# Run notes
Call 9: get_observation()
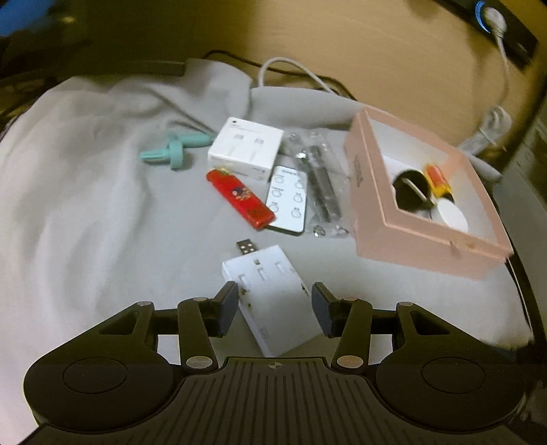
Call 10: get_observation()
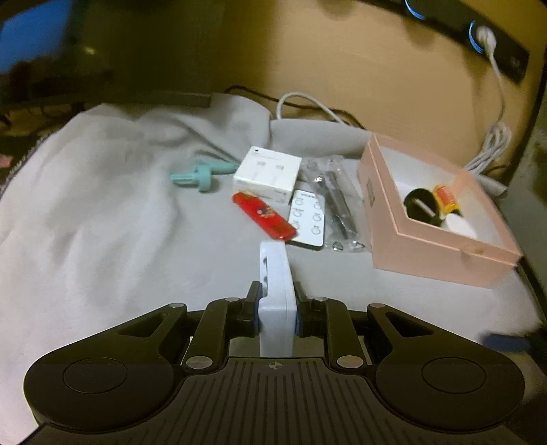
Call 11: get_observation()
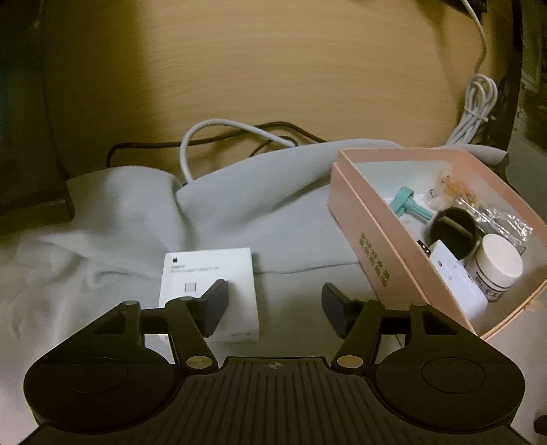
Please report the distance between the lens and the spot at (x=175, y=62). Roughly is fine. About 23 cm
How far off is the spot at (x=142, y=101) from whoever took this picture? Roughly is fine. About 24 cm
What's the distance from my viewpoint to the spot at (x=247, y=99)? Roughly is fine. About 27 cm
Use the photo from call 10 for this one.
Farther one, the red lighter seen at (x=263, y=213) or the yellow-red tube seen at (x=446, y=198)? The yellow-red tube
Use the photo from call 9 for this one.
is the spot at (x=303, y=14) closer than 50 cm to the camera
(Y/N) Y
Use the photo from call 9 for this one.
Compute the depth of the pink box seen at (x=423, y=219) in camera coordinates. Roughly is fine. About 19 cm
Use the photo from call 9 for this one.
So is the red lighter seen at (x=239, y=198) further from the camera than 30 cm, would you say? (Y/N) N
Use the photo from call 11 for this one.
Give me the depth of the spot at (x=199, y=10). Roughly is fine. About 19 cm
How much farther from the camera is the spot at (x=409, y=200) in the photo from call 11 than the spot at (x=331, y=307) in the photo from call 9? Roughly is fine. 15 cm
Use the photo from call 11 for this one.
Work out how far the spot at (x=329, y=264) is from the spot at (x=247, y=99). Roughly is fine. About 20 cm
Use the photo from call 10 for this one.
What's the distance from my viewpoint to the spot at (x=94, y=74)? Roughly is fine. About 28 cm
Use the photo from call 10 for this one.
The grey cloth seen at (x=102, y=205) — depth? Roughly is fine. About 23 cm
